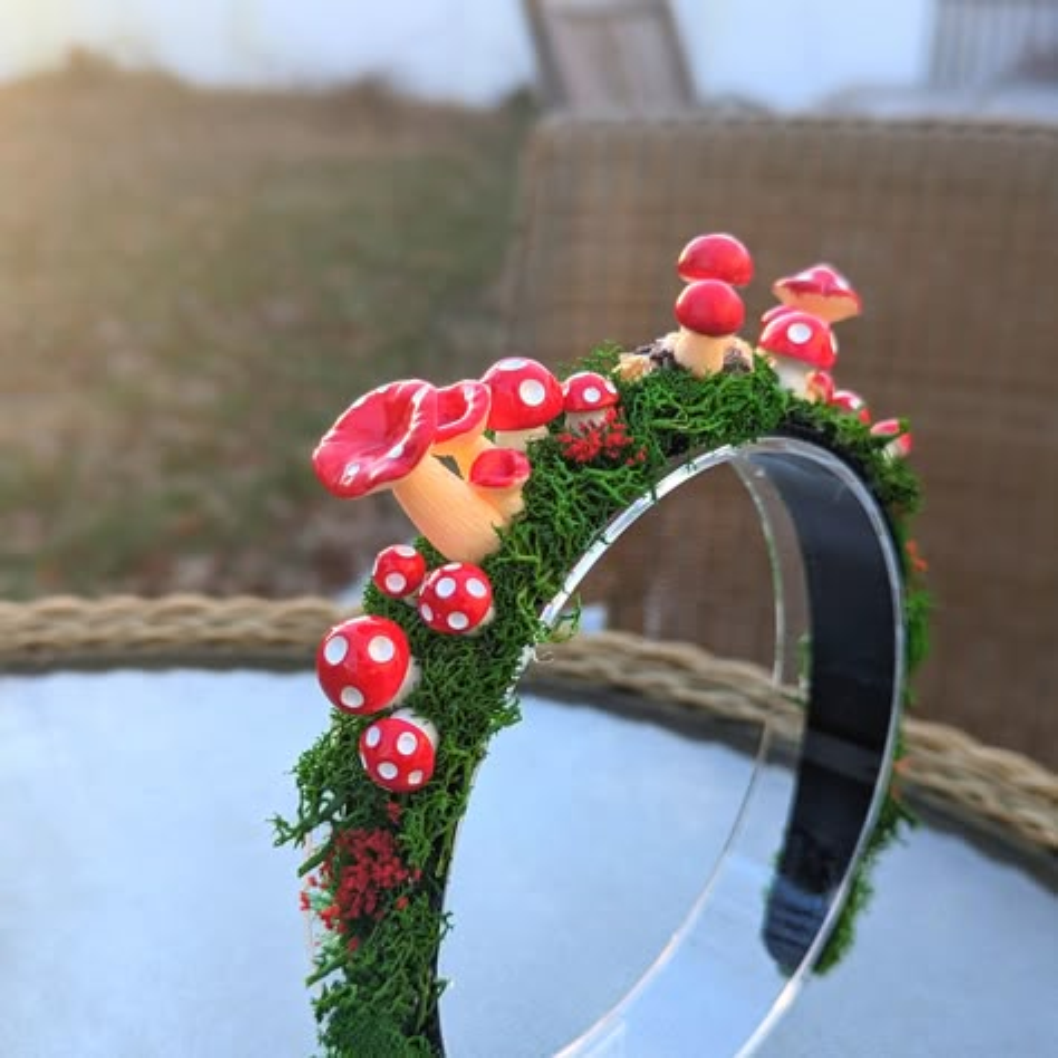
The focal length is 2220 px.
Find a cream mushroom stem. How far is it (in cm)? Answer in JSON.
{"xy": [449, 512], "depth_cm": 32.7}
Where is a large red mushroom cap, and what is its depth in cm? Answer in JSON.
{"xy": [378, 438], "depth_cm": 32.5}
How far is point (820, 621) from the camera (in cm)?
43.5
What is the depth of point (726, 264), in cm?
35.4
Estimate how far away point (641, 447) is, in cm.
34.1
